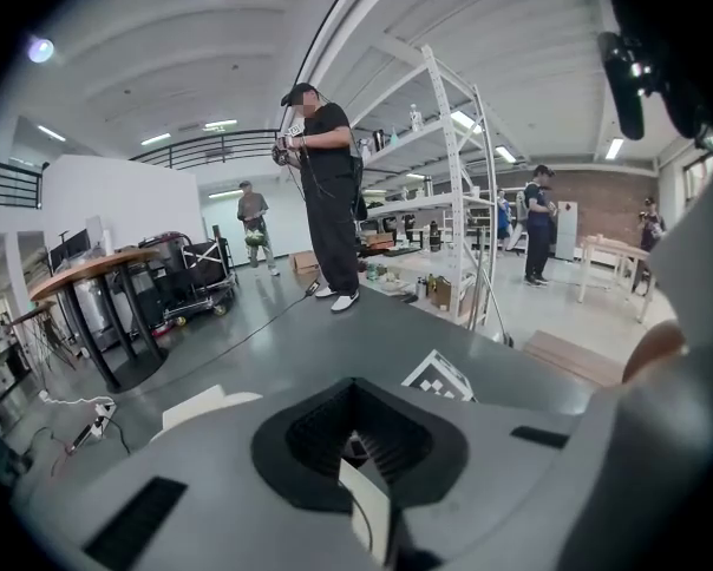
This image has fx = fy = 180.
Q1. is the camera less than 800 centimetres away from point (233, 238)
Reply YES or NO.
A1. YES.

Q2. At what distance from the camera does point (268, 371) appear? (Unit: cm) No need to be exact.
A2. 76 centimetres.

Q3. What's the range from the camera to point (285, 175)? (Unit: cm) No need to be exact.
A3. 407 centimetres.

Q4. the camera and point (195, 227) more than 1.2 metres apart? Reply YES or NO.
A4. YES.

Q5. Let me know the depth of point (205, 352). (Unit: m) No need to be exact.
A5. 0.91 metres.

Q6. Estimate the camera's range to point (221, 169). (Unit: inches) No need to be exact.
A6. 123 inches.

